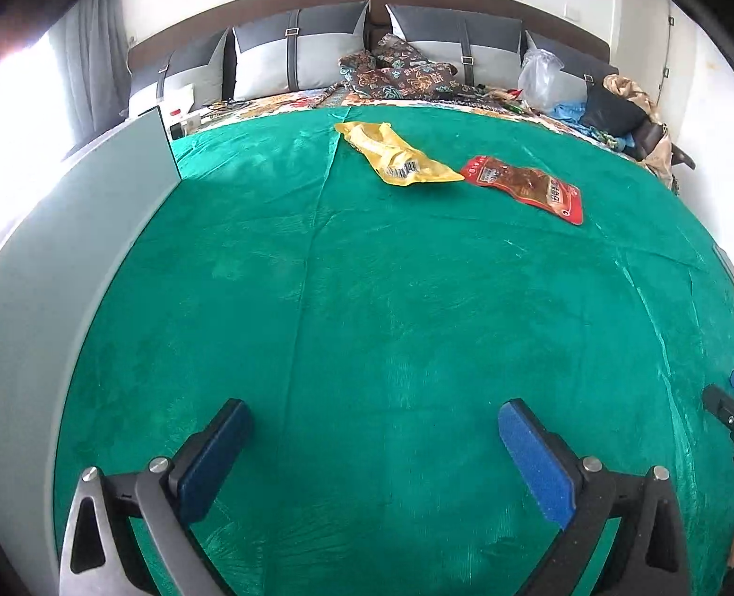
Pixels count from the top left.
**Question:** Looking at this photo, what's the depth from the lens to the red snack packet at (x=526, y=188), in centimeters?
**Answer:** The depth is 22.0 cm.

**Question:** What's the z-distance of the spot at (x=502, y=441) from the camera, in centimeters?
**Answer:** Estimated at 9.7 cm.

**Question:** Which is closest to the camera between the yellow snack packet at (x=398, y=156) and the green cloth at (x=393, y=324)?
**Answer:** Looks like the green cloth.

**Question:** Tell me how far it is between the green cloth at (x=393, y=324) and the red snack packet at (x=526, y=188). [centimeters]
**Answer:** Around 19.1 cm, point to point.

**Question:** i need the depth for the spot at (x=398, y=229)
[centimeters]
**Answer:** Maybe 18.2 cm.

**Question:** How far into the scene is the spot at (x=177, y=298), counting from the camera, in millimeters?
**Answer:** 151 mm.

